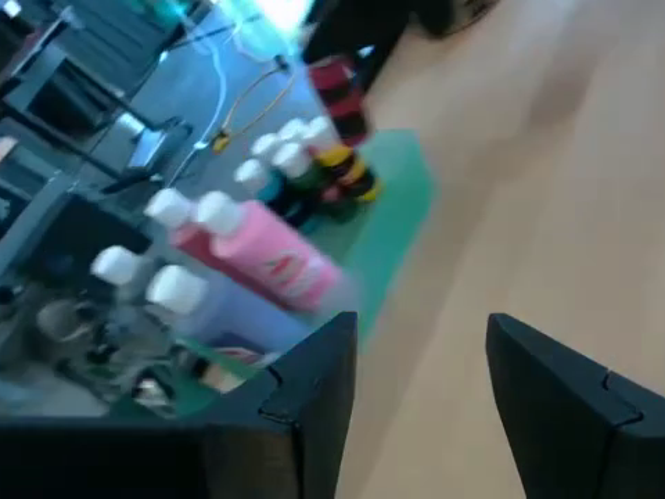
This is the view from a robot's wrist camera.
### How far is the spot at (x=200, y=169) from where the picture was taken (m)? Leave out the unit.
2.875

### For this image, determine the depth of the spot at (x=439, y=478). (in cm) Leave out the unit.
29.1

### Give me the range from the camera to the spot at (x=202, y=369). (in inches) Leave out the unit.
19.8

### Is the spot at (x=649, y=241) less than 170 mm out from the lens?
No

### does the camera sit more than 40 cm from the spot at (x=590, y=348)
No

